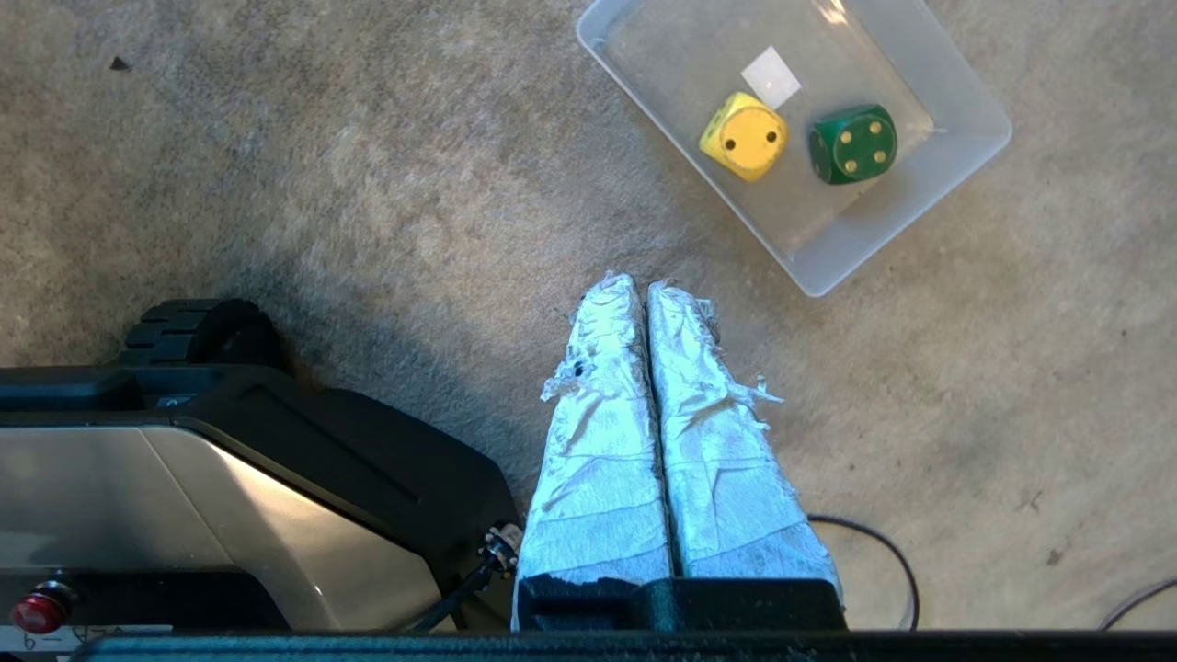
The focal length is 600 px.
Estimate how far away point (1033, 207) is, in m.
0.501
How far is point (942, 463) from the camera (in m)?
0.592
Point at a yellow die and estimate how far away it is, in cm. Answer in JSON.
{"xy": [743, 136], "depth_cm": 42.8}
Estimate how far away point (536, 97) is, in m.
0.471
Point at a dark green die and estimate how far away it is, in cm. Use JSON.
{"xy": [853, 142], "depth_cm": 43.0}
